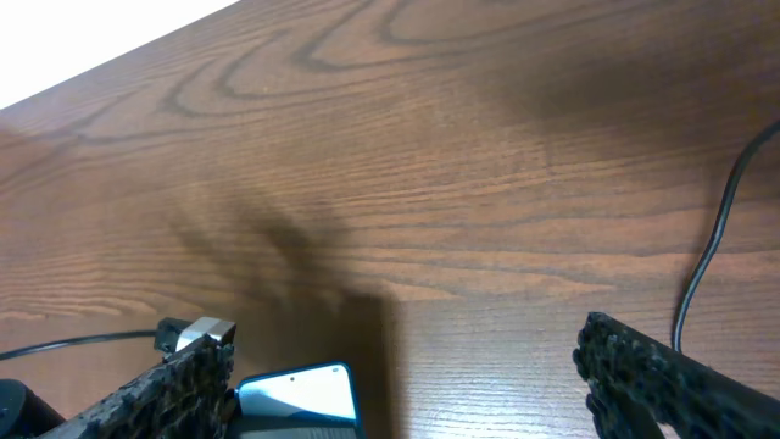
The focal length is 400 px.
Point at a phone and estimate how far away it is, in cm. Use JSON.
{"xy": [299, 401], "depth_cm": 26.0}
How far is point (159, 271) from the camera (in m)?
0.45
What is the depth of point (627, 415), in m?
0.08
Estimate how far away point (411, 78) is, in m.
0.35
